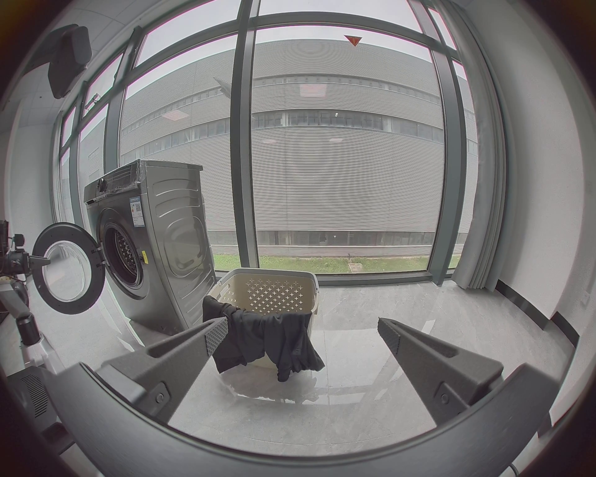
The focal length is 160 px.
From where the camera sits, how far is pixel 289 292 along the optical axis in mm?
695

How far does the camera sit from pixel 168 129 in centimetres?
89.0

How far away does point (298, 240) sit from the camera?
1.13 m

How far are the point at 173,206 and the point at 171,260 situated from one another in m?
0.23

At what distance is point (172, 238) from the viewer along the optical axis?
0.57 m

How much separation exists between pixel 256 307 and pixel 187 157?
113.1cm

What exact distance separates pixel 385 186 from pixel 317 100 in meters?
0.71

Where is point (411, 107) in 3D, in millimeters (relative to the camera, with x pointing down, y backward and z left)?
(-913, -777, -789)

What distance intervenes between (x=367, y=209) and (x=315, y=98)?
80.3 cm

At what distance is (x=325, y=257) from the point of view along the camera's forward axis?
1162 millimetres

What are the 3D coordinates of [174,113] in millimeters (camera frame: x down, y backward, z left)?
(-962, -846, 946)

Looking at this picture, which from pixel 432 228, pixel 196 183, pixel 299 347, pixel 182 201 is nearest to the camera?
pixel 299 347

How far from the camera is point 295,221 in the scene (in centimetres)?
108.9

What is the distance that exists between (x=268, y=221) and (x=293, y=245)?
0.23 meters

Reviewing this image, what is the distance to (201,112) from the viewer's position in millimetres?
856

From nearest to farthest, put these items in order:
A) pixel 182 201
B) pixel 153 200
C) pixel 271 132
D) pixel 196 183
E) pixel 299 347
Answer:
pixel 299 347
pixel 153 200
pixel 182 201
pixel 196 183
pixel 271 132

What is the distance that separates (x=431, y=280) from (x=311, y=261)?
40.80 inches

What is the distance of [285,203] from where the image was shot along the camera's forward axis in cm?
105.4

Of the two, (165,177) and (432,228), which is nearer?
(165,177)

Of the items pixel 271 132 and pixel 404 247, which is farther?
pixel 404 247

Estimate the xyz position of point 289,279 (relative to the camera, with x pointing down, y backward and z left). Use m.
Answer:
(0.173, -0.679, 0.039)

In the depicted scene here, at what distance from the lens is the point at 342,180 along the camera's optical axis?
0.99 m
